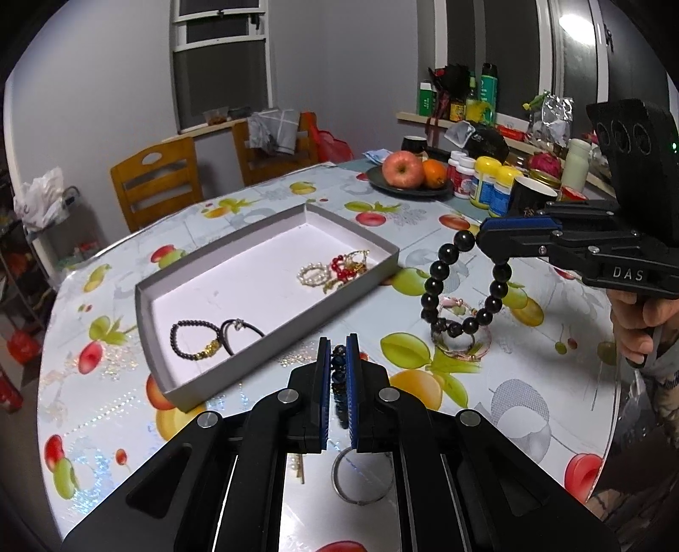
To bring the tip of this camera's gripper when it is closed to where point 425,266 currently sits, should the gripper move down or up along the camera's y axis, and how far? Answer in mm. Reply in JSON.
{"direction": "up", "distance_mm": 54}

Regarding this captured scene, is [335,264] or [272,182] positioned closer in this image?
[335,264]

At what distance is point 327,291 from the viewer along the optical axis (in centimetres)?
30.3

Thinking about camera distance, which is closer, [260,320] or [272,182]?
[260,320]

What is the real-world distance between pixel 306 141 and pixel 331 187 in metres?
0.784

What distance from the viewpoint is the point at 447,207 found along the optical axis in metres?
0.488

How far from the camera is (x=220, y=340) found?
0.802ft

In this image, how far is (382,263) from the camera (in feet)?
0.952

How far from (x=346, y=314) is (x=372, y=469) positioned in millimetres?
162

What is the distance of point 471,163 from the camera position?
1.573 ft

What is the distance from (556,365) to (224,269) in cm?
43.4

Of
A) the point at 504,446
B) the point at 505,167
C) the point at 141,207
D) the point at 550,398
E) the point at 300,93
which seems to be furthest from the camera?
the point at 300,93

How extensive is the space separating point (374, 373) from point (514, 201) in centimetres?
38.9

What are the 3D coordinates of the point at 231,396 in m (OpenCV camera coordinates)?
(-0.096, 0.103, 0.201)

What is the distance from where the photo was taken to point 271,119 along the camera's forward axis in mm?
1037

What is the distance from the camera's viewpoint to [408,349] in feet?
0.786

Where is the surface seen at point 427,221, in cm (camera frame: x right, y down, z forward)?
(15.7, -10.6, 44.3)

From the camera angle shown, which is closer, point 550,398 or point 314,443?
point 314,443

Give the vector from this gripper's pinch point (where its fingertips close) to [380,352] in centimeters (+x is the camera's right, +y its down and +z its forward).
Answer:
(3.8, 3.3, 10.9)

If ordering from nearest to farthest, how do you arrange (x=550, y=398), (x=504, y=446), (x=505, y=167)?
1. (x=504, y=446)
2. (x=550, y=398)
3. (x=505, y=167)

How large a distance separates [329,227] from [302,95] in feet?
4.101

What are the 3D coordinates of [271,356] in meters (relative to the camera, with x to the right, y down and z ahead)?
(-0.064, 0.070, 0.231)

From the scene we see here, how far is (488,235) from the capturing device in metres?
0.142

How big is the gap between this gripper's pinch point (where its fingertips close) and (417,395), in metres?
0.116

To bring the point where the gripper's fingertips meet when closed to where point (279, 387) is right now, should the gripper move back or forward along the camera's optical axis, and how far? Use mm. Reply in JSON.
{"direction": "forward", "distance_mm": 82}

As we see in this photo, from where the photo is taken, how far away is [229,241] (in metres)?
0.348

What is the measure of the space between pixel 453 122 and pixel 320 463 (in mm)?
1095
